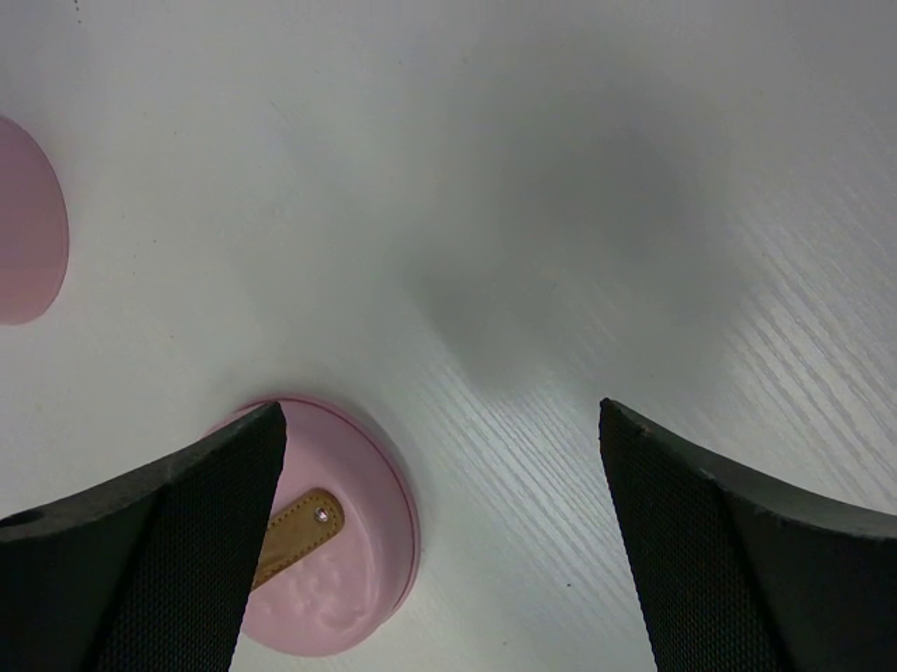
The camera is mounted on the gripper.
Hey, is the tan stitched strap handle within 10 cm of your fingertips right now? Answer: Yes.
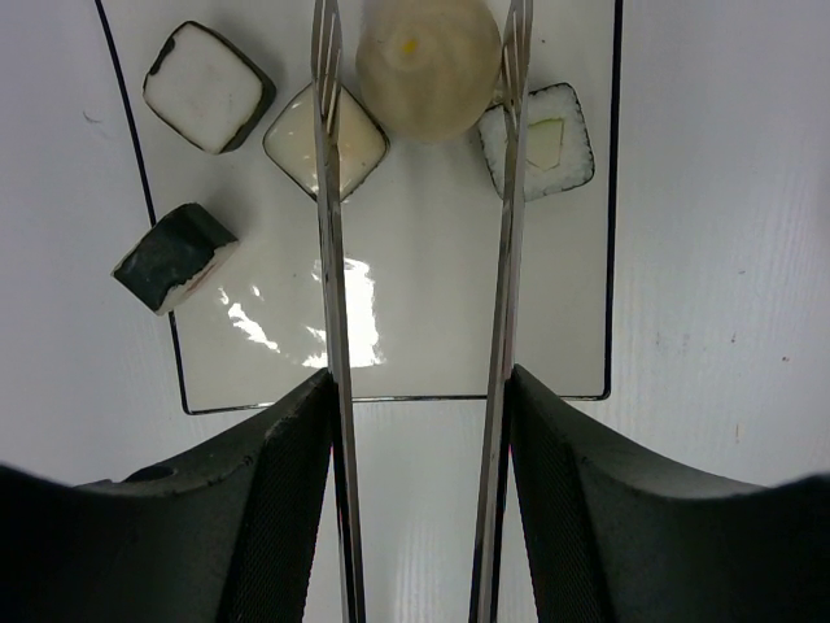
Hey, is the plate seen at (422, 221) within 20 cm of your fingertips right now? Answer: Yes.
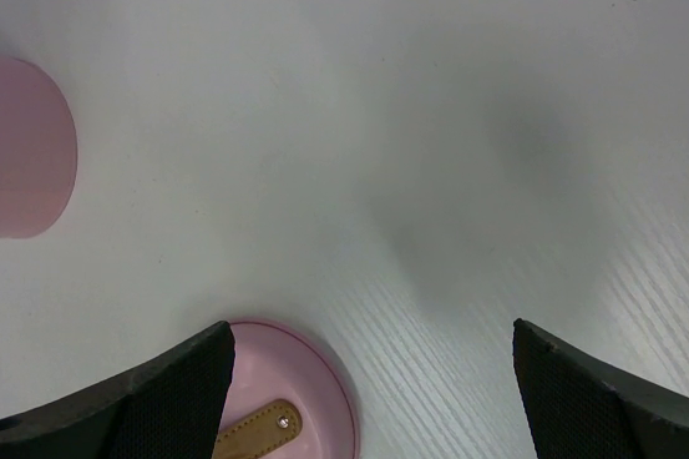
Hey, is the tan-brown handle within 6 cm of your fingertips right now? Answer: No.
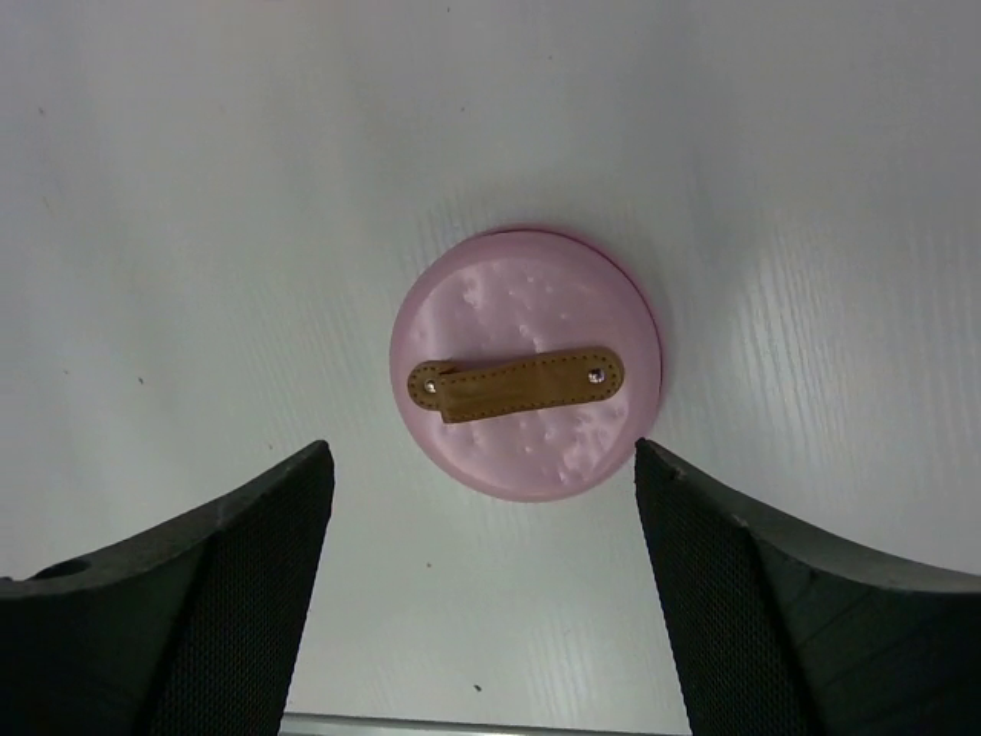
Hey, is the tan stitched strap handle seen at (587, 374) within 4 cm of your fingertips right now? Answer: No.
